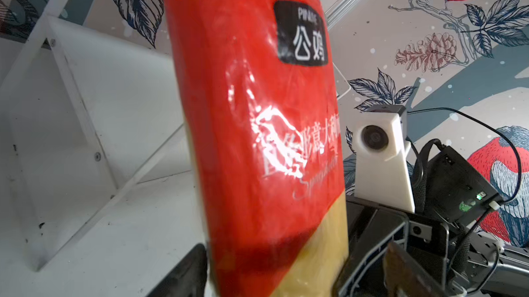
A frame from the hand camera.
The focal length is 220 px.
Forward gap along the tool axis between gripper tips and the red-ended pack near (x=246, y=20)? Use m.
0.015 metres along the approach axis.
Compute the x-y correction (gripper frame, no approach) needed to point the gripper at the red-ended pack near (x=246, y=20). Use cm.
It's 1.4 centimetres to the left and 8.4 centimetres up.
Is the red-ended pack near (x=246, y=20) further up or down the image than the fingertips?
In the image, the red-ended pack near (x=246, y=20) appears further up.
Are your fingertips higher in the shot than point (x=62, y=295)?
Yes.
